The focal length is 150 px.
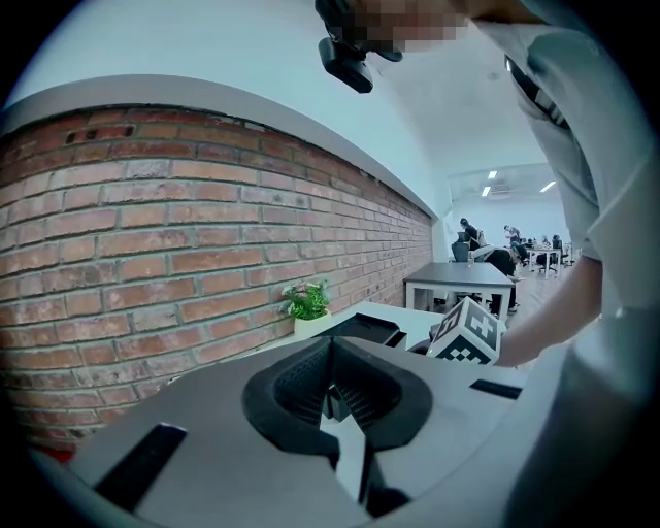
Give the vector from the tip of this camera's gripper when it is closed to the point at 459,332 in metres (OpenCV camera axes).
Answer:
(0.132, 0.023, 0.022)

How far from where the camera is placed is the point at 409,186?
3.298 ft

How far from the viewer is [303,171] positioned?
1.744ft

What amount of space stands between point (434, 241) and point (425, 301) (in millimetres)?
1028

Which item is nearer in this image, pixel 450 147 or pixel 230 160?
pixel 230 160

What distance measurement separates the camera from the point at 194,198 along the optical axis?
297mm

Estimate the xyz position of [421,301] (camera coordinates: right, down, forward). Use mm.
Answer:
(1129, 482, 1738)

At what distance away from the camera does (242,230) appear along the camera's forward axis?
391mm

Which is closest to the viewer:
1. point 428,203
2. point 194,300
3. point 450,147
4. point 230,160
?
point 194,300

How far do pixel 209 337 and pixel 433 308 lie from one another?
2.880 meters

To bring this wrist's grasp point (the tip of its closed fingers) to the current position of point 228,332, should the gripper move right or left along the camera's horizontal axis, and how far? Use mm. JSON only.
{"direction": "left", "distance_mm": 283}

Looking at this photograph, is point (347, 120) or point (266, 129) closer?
point (266, 129)

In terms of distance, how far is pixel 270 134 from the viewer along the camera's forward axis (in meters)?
0.427

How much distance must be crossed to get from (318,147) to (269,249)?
1.596ft

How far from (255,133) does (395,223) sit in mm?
1054

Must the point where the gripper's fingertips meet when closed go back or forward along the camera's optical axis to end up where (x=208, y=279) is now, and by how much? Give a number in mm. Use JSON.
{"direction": "forward", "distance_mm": 220}

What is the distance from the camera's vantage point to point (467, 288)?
0.849 m

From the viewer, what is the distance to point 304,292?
0.458 metres

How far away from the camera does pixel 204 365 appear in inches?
11.76

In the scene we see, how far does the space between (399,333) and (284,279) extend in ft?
1.203

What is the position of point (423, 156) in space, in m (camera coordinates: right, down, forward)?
(1.171, -1.346, 1.557)

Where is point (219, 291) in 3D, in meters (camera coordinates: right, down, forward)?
(-0.285, 0.073, 0.346)

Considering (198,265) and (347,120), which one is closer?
(198,265)

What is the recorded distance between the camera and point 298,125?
1.306 feet

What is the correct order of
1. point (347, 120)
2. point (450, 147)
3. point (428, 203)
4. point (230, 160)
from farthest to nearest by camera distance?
point (450, 147) → point (428, 203) → point (347, 120) → point (230, 160)

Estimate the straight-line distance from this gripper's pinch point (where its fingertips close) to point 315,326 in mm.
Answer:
359

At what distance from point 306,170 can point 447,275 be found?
4.345ft
